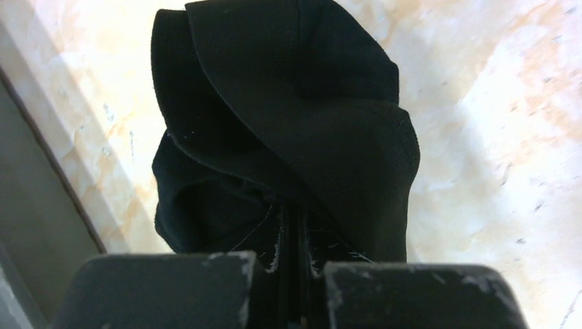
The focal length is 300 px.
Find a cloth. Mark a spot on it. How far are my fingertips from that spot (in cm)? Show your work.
Where the fingertips would meet: at (295, 203), depth ≈ 14.9 cm
Cloth: at (265, 53), depth ≈ 12.1 cm
Forward = object depth − fingertip depth = 12.1 − 14.9 = -2.8 cm
Right of the fingertips ≈ -1.2 cm
Down from the fingertips ≈ -6.5 cm
Straight-line distance = √(forward² + right² + down²) = √((-2.8)² + (-1.2)² + (-6.5)²) = 7.2 cm
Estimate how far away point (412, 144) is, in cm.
13.4
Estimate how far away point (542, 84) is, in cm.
11.7
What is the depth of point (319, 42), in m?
0.13
